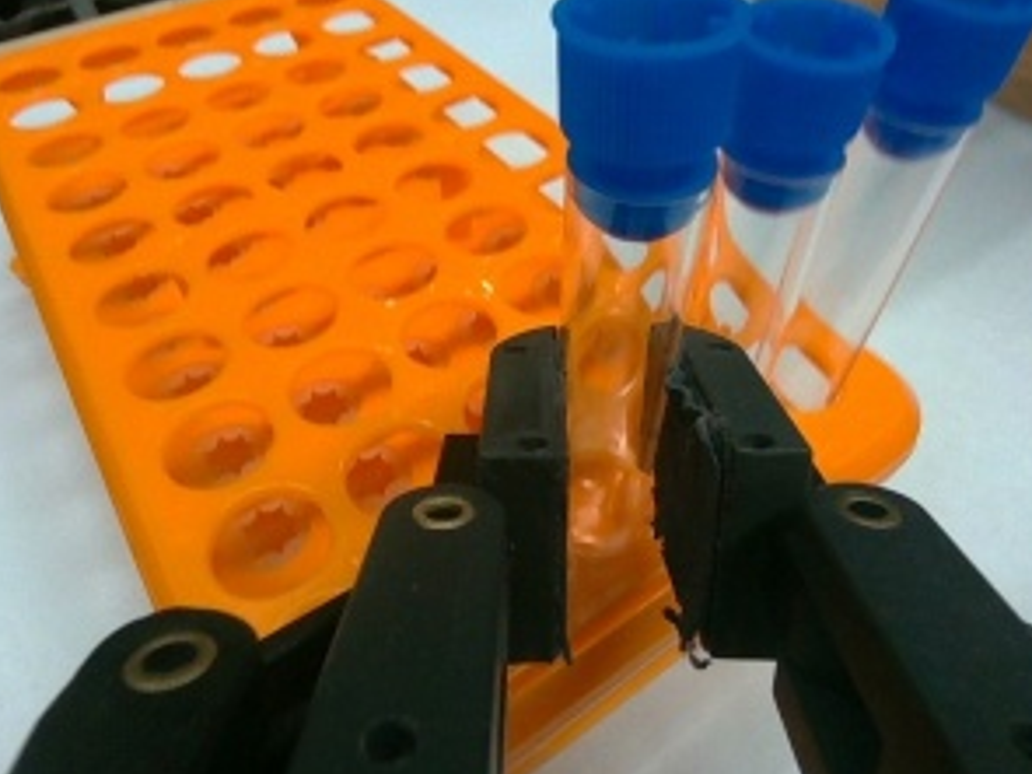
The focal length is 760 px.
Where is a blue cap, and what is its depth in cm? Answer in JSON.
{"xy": [648, 26], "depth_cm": 5.5}
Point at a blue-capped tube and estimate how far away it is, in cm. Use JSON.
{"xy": [963, 8], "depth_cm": 7.9}
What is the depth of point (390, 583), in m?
0.062
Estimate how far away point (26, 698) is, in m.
0.148
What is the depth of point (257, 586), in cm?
11.1
